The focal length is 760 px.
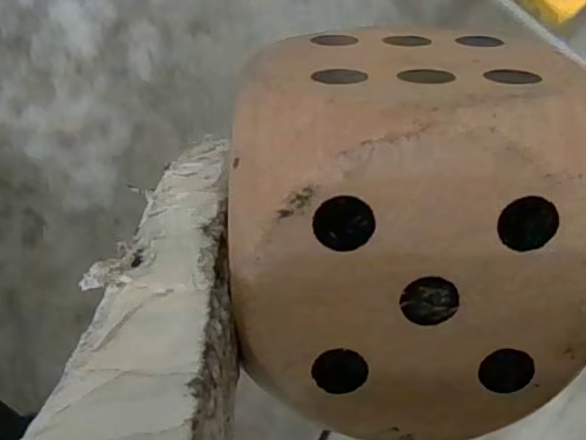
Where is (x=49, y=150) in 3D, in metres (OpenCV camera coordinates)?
(-0.174, -0.050, 0.552)

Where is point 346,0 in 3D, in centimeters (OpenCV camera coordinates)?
(3.7, -14.9, 51.0)

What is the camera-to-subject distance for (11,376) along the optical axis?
58.5 cm

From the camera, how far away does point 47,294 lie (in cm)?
57.0

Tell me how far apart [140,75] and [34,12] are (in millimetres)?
86

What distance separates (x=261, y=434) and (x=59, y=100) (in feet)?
0.934

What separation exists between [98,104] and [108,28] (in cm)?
5.3

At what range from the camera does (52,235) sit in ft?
1.845

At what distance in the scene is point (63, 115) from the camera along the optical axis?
0.546 meters

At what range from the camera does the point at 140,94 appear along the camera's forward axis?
537mm

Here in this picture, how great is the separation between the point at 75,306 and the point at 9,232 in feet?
0.235

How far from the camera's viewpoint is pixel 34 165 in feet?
1.820

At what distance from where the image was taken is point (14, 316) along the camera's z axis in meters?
0.577

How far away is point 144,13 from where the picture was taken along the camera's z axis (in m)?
0.527

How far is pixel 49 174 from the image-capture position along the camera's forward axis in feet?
1.820

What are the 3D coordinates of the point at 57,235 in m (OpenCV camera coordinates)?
(-0.171, 0.012, 0.562)
